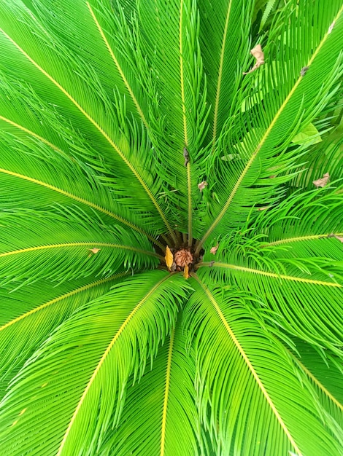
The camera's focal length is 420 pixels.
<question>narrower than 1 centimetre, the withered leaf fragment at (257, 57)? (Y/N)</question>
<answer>N</answer>
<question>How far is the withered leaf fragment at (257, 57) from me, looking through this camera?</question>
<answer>That's 79.6 centimetres.</answer>
